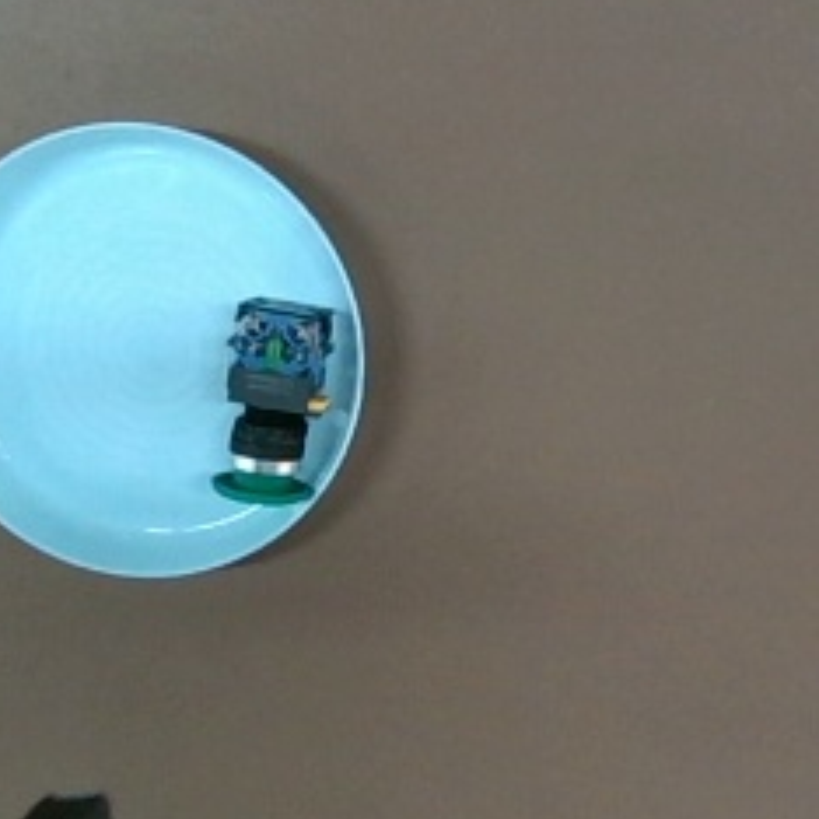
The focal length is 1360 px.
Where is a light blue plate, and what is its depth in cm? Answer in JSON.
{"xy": [82, 285], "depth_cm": 55.1}
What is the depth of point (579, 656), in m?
0.56
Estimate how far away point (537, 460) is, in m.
0.55
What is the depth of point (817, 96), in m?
0.53
